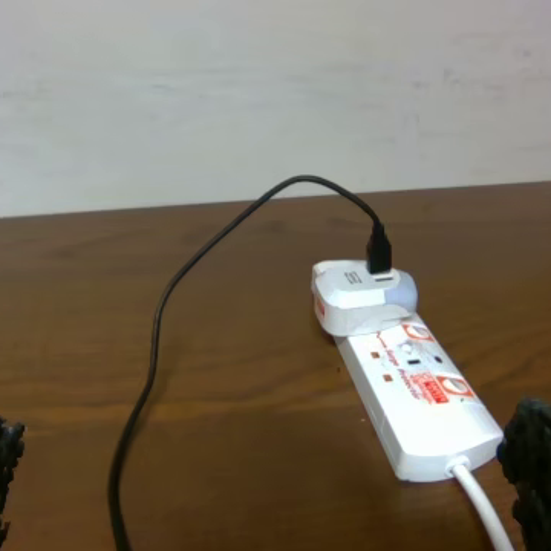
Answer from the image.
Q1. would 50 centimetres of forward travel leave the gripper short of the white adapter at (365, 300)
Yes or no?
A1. no

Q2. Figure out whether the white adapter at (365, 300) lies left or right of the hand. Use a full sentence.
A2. From the hand's current position, the white adapter at (365, 300) is to the right.

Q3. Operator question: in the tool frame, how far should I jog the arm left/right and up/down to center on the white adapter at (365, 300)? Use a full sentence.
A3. Aligning the claw with the white adapter at (365, 300) in gripper coordinates takes 8.1 centimetres to the right and 8.5 centimetres down.

